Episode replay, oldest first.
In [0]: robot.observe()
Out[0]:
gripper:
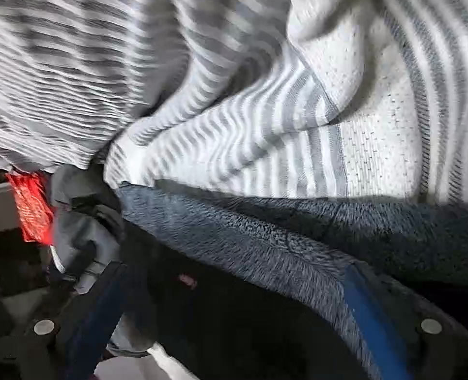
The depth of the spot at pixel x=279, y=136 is seven inches.
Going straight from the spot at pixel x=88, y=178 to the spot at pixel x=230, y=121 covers seventeen inches.
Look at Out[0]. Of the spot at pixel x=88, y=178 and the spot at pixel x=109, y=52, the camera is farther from the spot at pixel x=88, y=178.
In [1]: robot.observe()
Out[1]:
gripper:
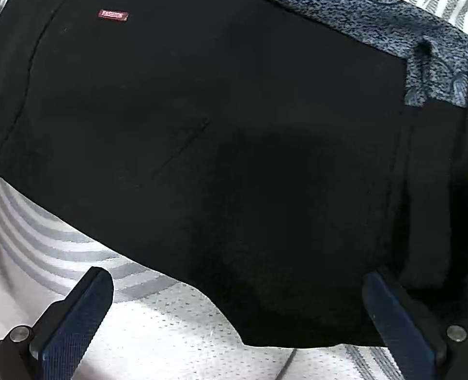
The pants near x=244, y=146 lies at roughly six inches from the camera.
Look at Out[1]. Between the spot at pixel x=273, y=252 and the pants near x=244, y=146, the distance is two inches.
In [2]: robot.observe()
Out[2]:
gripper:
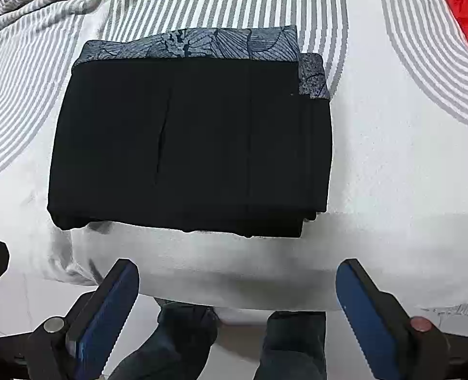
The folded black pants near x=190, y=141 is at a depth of ten inches.
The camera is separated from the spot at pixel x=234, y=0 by fourteen inches.
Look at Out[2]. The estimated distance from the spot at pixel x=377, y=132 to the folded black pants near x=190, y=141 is eight inches.
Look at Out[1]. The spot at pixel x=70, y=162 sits seven inches from the camera.
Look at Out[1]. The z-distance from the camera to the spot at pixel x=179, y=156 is six inches.
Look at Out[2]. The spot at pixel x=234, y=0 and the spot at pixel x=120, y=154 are eleven inches apart.
